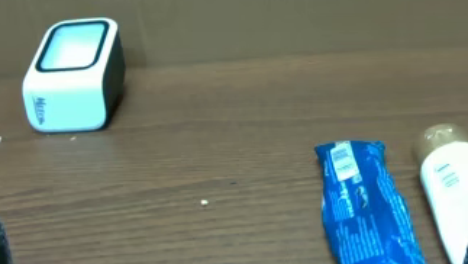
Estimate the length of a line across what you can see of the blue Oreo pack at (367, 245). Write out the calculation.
Physical span ≈ 5.1 cm
Endpoints: (333, 255), (413, 234)
Span in the image = sqrt((413 - 333)^2 + (255 - 234)^2) = 83 px
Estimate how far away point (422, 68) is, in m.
0.560
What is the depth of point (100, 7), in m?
0.629
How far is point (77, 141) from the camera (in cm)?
49.5
